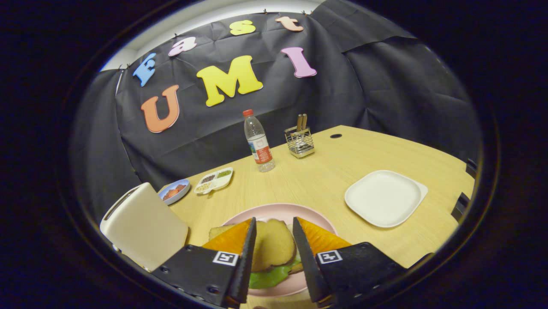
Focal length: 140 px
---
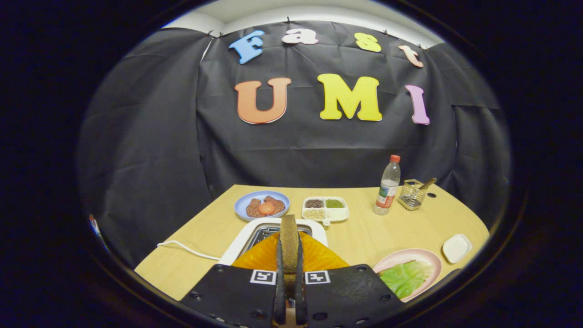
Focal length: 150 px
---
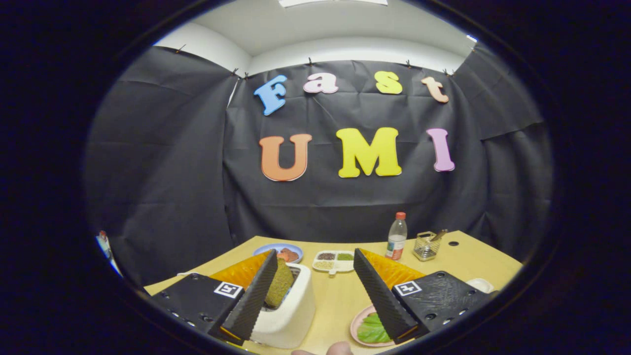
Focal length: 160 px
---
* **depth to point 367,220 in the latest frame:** 0.83 m.
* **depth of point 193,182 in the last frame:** 0.67 m.
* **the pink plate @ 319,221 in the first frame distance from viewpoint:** 0.18 m.
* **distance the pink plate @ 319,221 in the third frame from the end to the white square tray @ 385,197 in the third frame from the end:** 0.14 m.
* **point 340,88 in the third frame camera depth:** 0.88 m.
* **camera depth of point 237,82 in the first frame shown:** 0.69 m.
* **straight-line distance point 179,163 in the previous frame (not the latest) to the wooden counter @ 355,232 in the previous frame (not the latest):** 0.87 m.
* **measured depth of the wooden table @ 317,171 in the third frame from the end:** 0.38 m.
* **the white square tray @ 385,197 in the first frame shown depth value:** 0.18 m.
